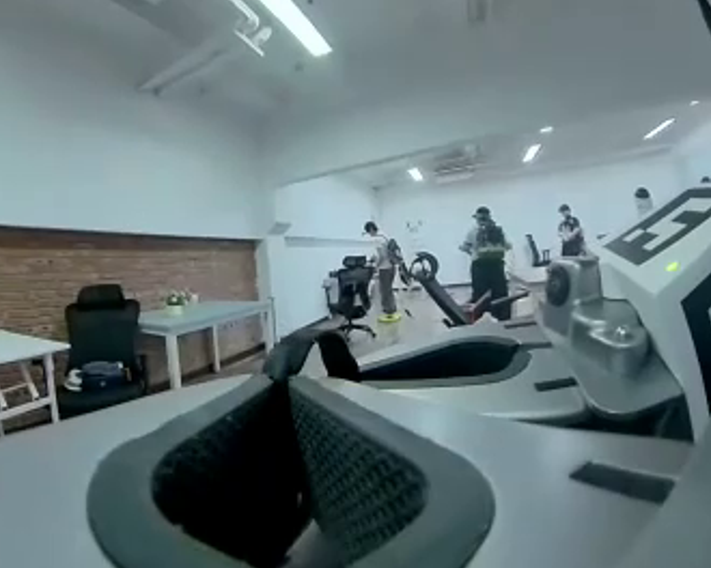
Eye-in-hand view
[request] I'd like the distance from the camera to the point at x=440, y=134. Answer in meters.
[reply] That's 3.263 m.
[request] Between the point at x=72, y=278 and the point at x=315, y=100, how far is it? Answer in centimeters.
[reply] Estimated: 324.7 cm.
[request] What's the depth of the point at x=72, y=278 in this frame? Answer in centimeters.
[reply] I'd say 178.7 cm.
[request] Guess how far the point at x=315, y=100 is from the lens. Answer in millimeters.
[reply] The point at x=315, y=100 sits about 3512 mm away.
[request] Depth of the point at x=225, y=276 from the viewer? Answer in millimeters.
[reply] Approximately 3395 mm.
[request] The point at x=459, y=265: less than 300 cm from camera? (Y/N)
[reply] N
